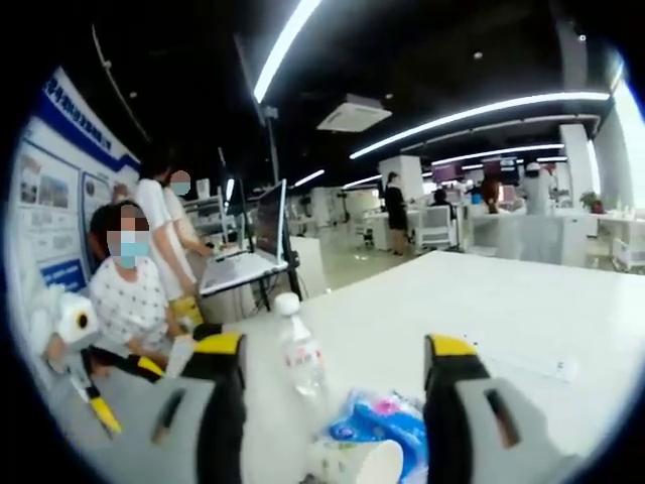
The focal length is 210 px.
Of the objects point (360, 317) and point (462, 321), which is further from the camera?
point (360, 317)

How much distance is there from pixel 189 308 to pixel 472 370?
1.260m

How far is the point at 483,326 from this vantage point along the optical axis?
35.1cm

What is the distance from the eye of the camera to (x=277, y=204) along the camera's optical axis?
597 millimetres

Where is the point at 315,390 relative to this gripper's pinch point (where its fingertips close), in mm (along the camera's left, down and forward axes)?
(39, 190, 164)

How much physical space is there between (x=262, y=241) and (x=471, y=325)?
710mm

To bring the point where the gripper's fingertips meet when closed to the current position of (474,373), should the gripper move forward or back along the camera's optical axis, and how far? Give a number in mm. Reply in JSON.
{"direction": "back", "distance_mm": 69}

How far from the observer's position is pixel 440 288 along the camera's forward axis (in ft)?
1.938

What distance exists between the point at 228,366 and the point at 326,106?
3.433 metres

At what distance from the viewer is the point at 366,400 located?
23.1 cm

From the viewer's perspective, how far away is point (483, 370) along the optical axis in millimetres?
58

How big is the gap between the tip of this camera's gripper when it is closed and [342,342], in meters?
0.343

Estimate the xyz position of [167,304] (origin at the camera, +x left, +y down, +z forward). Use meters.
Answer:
(0.731, 0.265, 0.699)

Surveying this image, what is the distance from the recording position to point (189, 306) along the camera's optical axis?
0.945 metres

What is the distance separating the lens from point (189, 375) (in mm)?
53

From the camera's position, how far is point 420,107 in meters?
2.818

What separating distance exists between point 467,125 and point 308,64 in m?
3.905

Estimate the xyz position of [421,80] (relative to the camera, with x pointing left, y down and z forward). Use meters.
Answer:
(-1.205, -2.215, 2.002)

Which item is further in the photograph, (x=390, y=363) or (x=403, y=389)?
(x=390, y=363)

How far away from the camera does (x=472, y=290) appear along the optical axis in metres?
0.521

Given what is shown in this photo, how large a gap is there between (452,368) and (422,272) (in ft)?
2.495

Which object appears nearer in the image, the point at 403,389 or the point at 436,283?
the point at 403,389

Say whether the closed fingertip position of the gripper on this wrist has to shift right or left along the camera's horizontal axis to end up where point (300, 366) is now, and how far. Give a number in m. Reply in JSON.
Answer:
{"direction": "left", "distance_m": 0.056}

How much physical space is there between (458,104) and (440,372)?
4.064 m

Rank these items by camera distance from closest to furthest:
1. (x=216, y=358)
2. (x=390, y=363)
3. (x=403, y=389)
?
(x=216, y=358) → (x=403, y=389) → (x=390, y=363)

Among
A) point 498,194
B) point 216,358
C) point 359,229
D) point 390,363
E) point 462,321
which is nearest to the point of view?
point 216,358

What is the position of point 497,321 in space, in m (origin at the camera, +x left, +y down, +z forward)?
(-0.374, 0.174, 0.346)
